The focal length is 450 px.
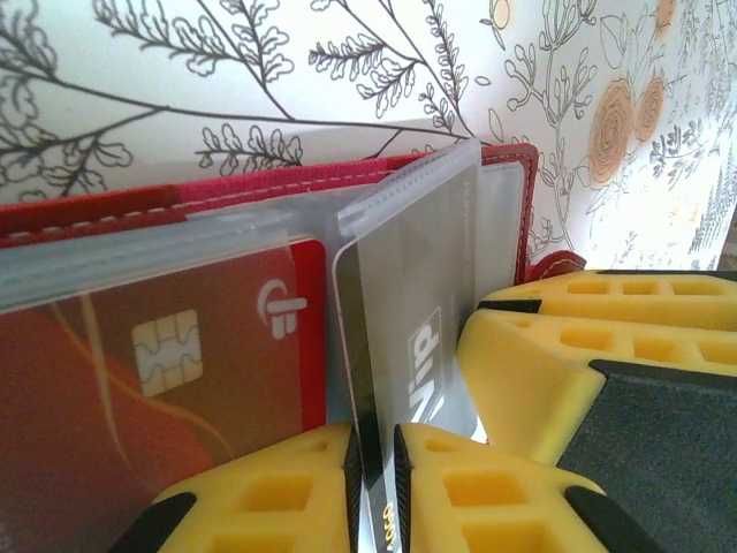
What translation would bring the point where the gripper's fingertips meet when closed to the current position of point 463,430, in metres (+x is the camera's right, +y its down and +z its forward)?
(0.025, 0.011, 0.039)

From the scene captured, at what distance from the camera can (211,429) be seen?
0.067 metres

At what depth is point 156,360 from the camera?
0.058 metres

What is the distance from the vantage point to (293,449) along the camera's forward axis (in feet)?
0.253

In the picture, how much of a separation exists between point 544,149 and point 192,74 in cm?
10.9

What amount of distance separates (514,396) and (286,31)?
0.081 m

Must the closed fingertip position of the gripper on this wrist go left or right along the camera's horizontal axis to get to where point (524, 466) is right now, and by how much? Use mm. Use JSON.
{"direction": "right", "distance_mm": 22}

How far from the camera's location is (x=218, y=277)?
0.060 m

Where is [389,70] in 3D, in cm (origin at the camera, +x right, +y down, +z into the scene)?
(0.3, -4.0, 8.7)

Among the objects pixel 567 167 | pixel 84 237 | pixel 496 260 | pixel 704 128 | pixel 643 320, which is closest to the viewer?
pixel 84 237

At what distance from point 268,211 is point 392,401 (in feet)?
0.151

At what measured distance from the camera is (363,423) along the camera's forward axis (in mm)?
84

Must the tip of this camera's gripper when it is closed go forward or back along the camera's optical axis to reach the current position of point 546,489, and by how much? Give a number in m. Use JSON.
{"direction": "back", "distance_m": 0.030}

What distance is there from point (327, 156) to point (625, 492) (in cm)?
8.2

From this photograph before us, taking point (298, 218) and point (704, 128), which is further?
point (704, 128)

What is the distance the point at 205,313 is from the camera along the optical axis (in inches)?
2.40

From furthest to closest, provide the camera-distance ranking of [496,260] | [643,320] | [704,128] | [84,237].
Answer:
[704,128] → [496,260] → [643,320] → [84,237]

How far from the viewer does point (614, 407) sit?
0.254ft

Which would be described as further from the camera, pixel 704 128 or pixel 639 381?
pixel 704 128

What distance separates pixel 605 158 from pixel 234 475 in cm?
17.1

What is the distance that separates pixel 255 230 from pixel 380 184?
2.8 centimetres

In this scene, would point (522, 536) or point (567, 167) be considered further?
point (567, 167)

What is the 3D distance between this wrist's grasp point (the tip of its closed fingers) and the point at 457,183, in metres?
0.057

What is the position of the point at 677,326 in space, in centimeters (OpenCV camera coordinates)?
(6.2, 1.0, 9.0)

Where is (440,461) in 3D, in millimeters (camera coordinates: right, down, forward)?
(11, 30, 72)

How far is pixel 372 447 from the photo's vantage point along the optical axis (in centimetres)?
8.8

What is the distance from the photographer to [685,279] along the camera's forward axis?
4.39 inches
